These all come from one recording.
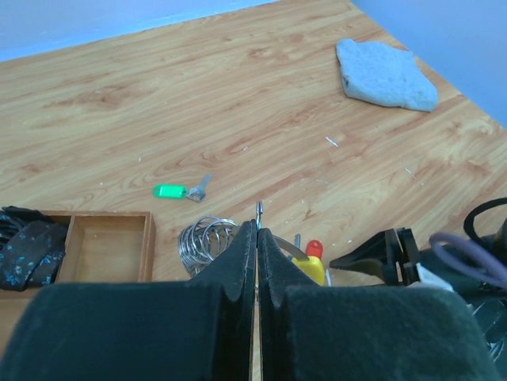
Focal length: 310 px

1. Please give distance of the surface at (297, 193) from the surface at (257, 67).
29.3 cm.
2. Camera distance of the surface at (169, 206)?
43.5 cm.
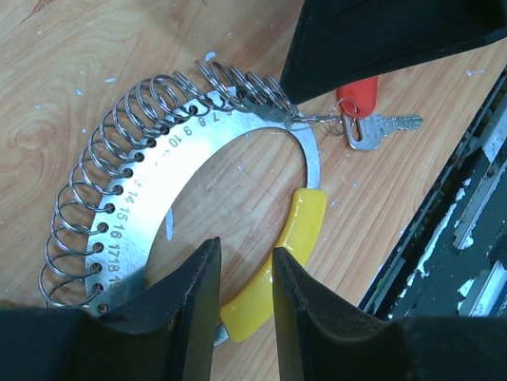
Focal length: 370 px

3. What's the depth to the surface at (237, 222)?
17.2 cm.
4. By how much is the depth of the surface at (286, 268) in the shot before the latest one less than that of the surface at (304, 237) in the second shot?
8.7 cm.
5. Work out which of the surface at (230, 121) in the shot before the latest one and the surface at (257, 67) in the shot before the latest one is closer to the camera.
The surface at (230, 121) in the shot before the latest one.
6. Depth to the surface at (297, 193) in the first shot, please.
48.0 cm.
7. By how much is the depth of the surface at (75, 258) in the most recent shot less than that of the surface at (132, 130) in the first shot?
34.5 cm.
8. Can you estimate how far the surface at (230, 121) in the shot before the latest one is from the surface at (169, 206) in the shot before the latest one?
18.9 cm.
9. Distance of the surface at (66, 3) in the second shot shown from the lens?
15.7 cm.
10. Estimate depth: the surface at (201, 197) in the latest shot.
16.8 cm.
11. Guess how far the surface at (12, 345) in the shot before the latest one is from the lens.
3.1 cm.
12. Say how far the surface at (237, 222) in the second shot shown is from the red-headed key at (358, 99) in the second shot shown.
9.1 cm.
